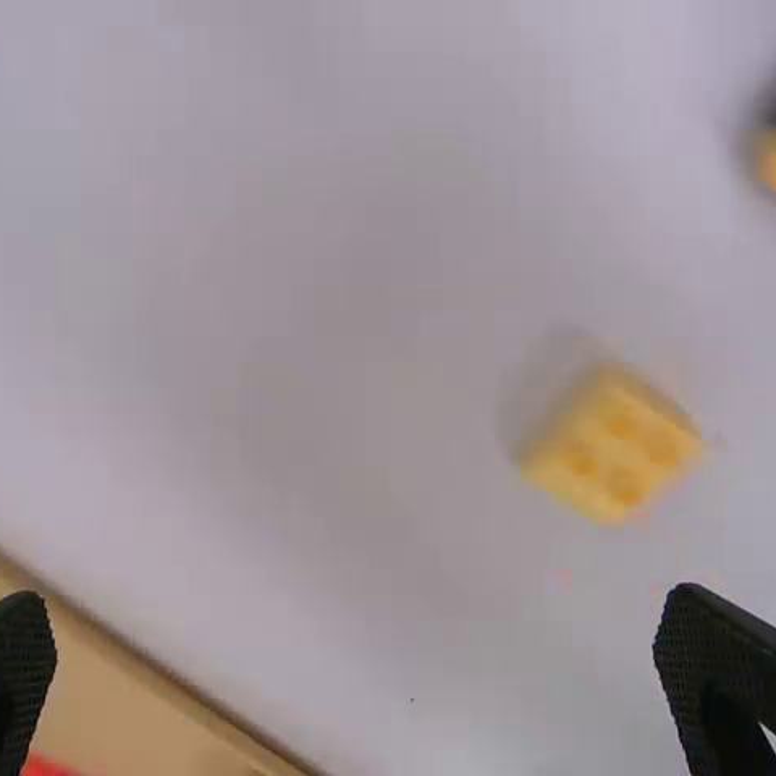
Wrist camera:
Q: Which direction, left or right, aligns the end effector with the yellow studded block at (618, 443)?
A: From the hand's current position, the yellow studded block at (618, 443) is to the right.
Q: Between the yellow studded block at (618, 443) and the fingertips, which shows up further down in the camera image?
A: In the camera image, the fingertips appear further down.
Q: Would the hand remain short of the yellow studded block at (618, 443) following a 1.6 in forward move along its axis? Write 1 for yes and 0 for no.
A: 1
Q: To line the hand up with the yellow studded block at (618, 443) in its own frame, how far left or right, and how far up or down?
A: The in-plane displacement from the gripper axis to the yellow studded block at (618, 443) amounts to 3.0 in right and 0.8 in down.
